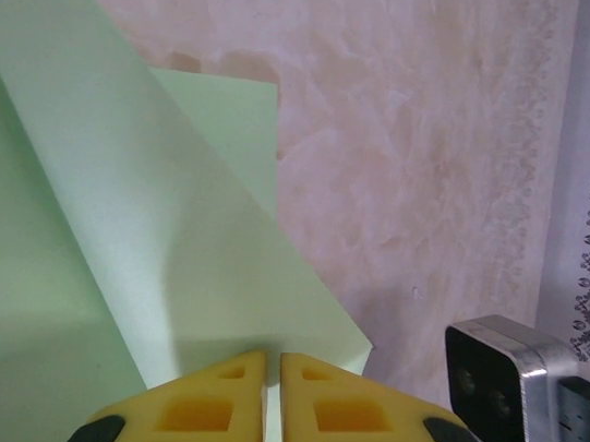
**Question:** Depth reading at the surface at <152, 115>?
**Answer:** 7.2 centimetres.

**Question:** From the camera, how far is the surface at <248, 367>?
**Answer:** 8.1 centimetres.

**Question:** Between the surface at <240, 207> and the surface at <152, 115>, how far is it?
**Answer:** 2.3 centimetres.

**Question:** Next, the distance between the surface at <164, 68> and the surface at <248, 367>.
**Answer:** 6.7 centimetres.

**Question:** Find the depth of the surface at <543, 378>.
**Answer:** 14.0 centimetres.

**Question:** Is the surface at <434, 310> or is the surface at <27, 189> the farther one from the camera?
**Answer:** The surface at <434, 310>.

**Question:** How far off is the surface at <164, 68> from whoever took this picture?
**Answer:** 9.5 centimetres.

